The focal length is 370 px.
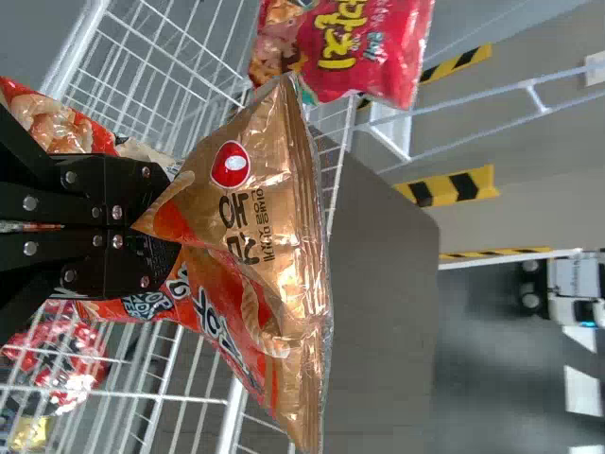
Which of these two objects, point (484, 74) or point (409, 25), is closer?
point (409, 25)

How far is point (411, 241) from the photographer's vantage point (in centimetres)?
102.7

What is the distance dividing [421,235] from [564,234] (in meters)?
0.968

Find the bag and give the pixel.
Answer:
(255, 237)

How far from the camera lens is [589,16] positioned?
134.0cm

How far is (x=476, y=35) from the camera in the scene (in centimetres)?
161.9

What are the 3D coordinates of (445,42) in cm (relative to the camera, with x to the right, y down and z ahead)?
(68.0, -89.7, 180.9)

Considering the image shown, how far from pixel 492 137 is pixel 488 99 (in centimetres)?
19.1

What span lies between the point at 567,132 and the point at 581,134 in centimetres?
4.3

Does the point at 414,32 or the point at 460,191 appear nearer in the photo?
the point at 414,32

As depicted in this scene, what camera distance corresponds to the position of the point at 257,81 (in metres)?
0.443

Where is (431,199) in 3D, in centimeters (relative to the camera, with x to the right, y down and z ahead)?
(51.6, -10.7, 154.1)

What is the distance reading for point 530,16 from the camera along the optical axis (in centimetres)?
149.1

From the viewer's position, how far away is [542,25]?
1464mm

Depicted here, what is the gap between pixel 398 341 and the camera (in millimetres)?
925

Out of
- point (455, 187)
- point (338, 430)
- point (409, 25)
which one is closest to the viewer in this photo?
point (409, 25)

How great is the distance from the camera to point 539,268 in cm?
373.4

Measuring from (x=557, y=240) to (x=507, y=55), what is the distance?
0.857 metres
